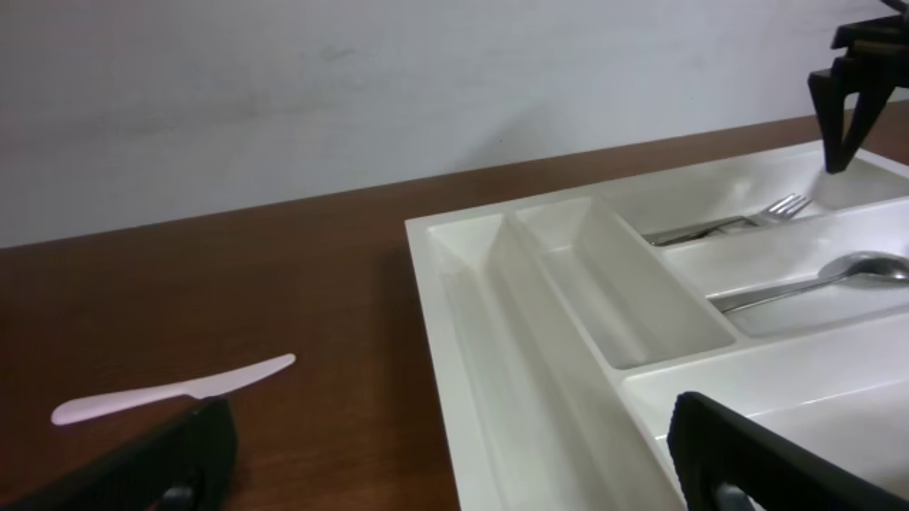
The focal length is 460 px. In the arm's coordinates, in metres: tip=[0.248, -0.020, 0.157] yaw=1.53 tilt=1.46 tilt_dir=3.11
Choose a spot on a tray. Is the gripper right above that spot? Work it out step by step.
Tray: pixel (578, 331)
Spot straight below the gripper: below the picture
Gap right in the picture ≈ 0.062 m
Gap up in the picture ≈ 0.148 m
Picture right, in the arm's axes = (cos(yaw), sin(yaw)) = (cos(1.53), sin(1.53)) = (0.041, 0.999)
Picture up, in the arm's axes = (-sin(yaw), cos(yaw)) = (-0.999, 0.041)
Move = gap right × picture right + gap up × picture up = 0.062 × (0.041, 0.999) + 0.148 × (-0.999, 0.041) = (-0.145, 0.068) m
Target = tip + move = (0.248, -0.020) + (-0.145, 0.068) = (0.103, 0.048) m
Distance to move = √((-0.145)² + 0.068²) = 0.160 m
Lined up (within 0.02 m)? 0.160 ≥ 0.02, so no
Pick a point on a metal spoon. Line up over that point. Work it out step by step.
Metal spoon: pixel (882, 267)
Spot straight below the gripper: below the picture
Gap right in the picture ≈ 0.309 m
Gap up in the picture ≈ 0.226 m
Picture right, in the arm's axes = (cos(yaw), sin(yaw)) = (cos(1.53), sin(1.53)) = (0.041, 0.999)
Picture up, in the arm's axes = (-sin(yaw), cos(yaw)) = (-0.999, 0.041)
Move = gap right × picture right + gap up × picture up = 0.309 × (0.041, 0.999) + 0.226 × (-0.999, 0.041) = (-0.213, 0.318) m
Target = tip + move = (0.248, -0.020) + (-0.213, 0.318) = (0.035, 0.298) m
Distance to move = √((-0.213)² + 0.318²) = 0.383 m
Lined up before the move (within 0.02 m)? 0.383 ≥ 0.02, so no
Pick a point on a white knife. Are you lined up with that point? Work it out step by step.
White knife: pixel (83, 409)
Spot straight below the gripper: below the picture
Gap right in the picture ≈ -0.296 m
Gap up in the picture ≈ 0.160 m
Picture right, in the arm's axes = (cos(yaw), sin(yaw)) = (cos(1.53), sin(1.53)) = (0.041, 0.999)
Picture up, in the arm's axes = (-sin(yaw), cos(yaw)) = (-0.999, 0.041)
Move = gap right × picture right + gap up × picture up = -0.296 × (0.041, 0.999) + 0.160 × (-0.999, 0.041) = (-0.172, -0.289) m
Target = tip + move = (0.248, -0.020) + (-0.172, -0.289) = (0.076, -0.309) m
Distance to move = √((-0.172)² + (-0.289)²) = 0.336 m
Lined up (within 0.02 m)? 0.336 ≥ 0.02, so no
